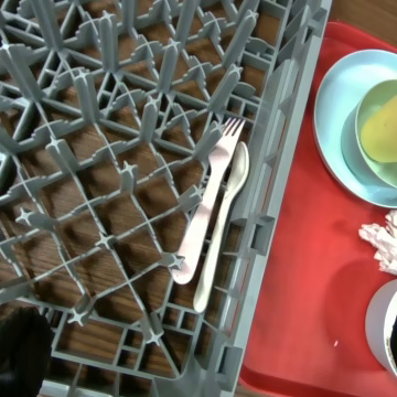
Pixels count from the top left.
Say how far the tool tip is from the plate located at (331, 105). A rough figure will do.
35 cm

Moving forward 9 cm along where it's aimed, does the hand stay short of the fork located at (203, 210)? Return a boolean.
true

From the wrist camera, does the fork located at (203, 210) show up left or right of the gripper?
left

